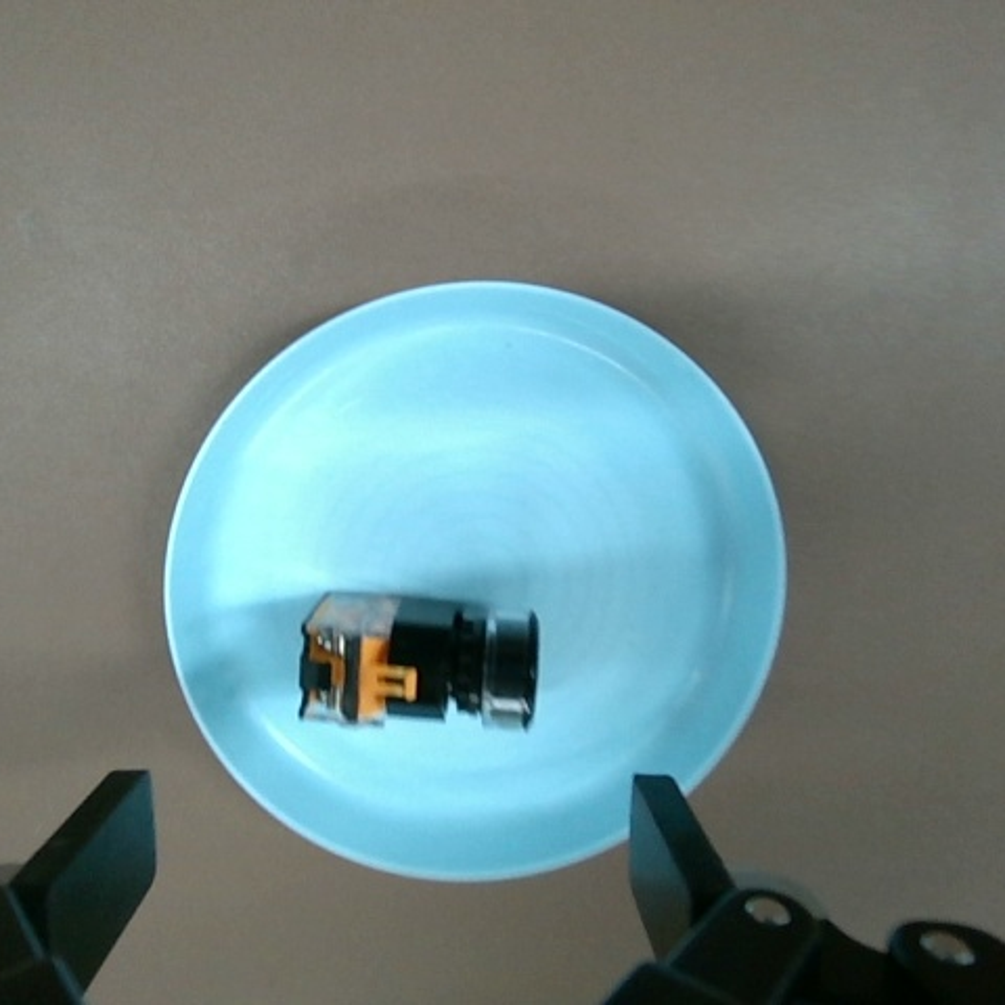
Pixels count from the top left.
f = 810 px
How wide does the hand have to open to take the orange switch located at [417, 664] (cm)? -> about 4 centimeters
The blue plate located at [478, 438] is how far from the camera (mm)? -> about 248 millimeters
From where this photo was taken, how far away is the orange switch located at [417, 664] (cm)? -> about 22 centimeters
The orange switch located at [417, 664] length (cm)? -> about 7 centimeters
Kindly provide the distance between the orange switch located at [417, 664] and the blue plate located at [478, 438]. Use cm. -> about 7 centimeters
